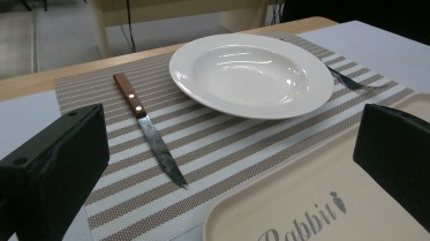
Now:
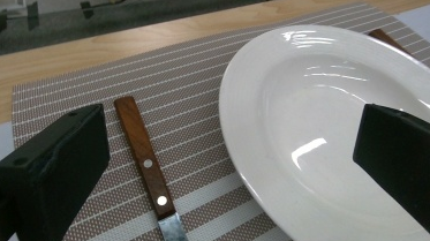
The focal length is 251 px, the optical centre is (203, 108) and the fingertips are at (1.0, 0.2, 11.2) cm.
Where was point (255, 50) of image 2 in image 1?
[189, 46]
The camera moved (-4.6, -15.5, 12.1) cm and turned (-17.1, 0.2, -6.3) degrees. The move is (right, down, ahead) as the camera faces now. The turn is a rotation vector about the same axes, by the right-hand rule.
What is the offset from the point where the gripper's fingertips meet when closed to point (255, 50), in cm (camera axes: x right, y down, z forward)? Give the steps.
Match in image 1: (189, 46)
Lens distortion: small
With the camera's turn undone = (189, 46) rotated by (17.1, -0.2, 6.3) degrees = (199, -44)
Disparity in y = -44 - 50 = -94 px
Pixels from centre = -44 - 108 = -152 px
Depth = (focal length * move down - pixels from centre * move ahead) / disparity = (251 * (-15.5) - (-152) * 12.1) / (-94) = (-3890.5 - (-1839.2)) / (-94) = -2051.3 / (-94) = 21.8 cm
Right of the camera = (x - centre x) * depth / focal length = (255 - 203) * 21.8 / 251 = 4.5 cm
Down from the camera = (y - centre y) * depth / focal length = (50 - 108) * 21.8 / 251 = -5.0 cm
From the fingertips = (right, down, depth) - fingertips = (4.5, -5.0, 21.8) - (1.0, 0.2, 11.2) = (3.5, -5.2, 10.6) cm
If I closed now, would that point be between the fingertips? no
